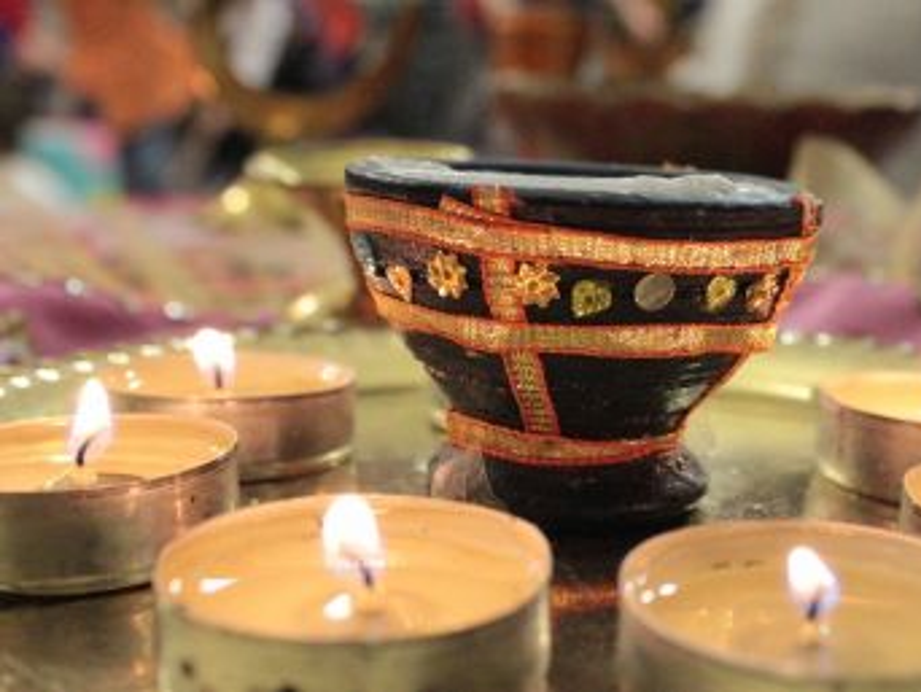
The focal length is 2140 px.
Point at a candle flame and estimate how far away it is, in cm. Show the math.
Position in the image: (354, 539)
Edge pixels: (340, 496), (367, 588)
Size in the image = √((367 − 340)² + (588 − 496)²) = 96 px
Actual size ≈ 1.1 cm
Depth = focal length × actual size ÷ size in the image = 2140 × 1.1 ÷ 96 = 24.5 cm
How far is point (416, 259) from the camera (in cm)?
27.8
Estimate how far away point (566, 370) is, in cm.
27.9
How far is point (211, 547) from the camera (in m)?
0.256
